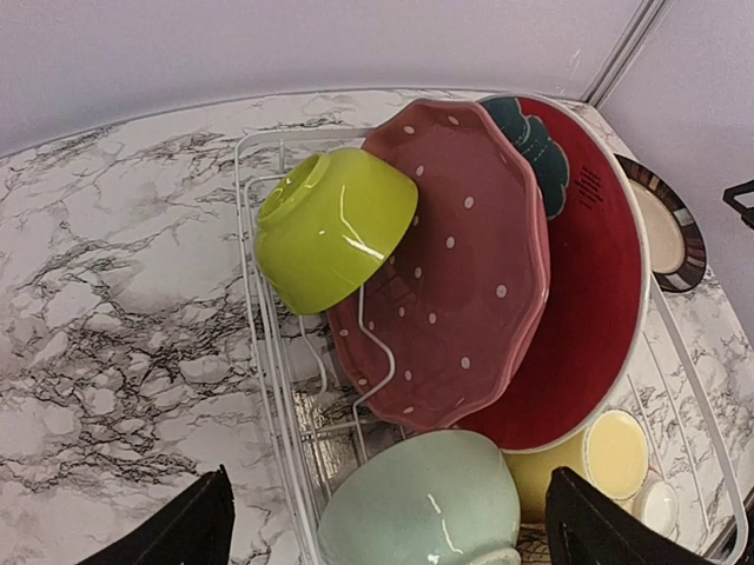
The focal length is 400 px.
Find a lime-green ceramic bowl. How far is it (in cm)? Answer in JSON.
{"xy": [333, 220], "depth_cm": 19.8}
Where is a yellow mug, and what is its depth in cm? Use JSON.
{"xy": [608, 452], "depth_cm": 18.2}
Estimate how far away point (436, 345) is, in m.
0.225
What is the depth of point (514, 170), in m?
0.167
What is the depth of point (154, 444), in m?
0.244
